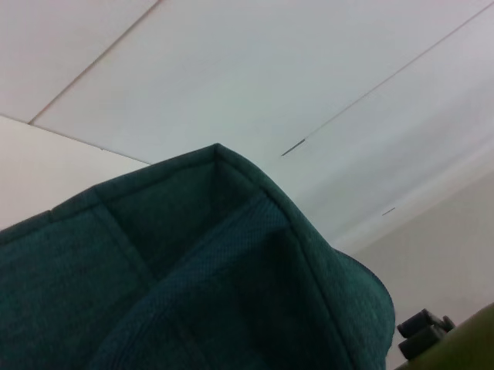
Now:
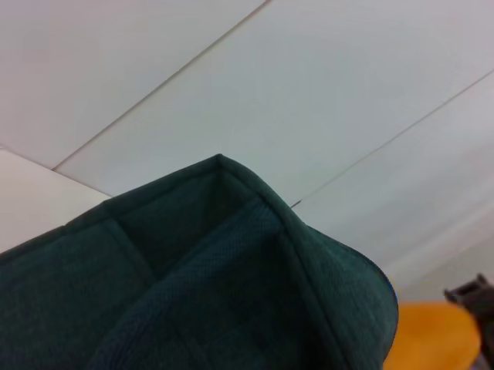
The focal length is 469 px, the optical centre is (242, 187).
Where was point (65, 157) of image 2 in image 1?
[39, 110]
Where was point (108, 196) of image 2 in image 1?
[95, 146]
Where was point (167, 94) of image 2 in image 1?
[142, 35]
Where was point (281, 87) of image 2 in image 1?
[273, 19]
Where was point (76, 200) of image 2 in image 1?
[57, 154]
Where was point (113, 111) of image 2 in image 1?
[84, 57]
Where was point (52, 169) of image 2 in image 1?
[28, 123]
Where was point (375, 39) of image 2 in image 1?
out of view
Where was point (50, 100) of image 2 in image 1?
[10, 50]
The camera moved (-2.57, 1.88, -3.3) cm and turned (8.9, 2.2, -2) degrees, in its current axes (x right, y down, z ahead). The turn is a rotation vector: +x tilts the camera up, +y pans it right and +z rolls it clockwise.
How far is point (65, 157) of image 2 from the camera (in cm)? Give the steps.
Same point in image 1: (39, 110)
Lens distortion: small
Corrected for the turn = (39, 110) rotated by (-8.9, -2.2, 2) degrees = (22, 175)
Parallax in x = 22 - 65 = -43 px
Pixels from centre = 22 - 242 = -220 px
Depth = (focal length * move right - pixels from centre * move ahead) / parallax = (469 * (-2.57) - (-220) * (-3.3)) / (-43) = (-1205.33 - 726) / (-43) = -1931.33 / (-43) = 44.9 cm
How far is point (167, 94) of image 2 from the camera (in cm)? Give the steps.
Same point in image 1: (142, 35)
Lens distortion: small
Corrected for the turn = (142, 35) rotated by (-8.9, -2.2, 2) degrees = (131, 108)
Parallax in x = 131 - 167 = -36 px
Pixels from centre = 131 - 242 = -111 px
Depth = (focal length * move right - pixels from centre * move ahead) / parallax = (469 * (-2.57) - (-111) * (-3.3)) / (-36) = (-1205.33 - 366.3) / (-36) = -1571.63 / (-36) = 43.7 cm
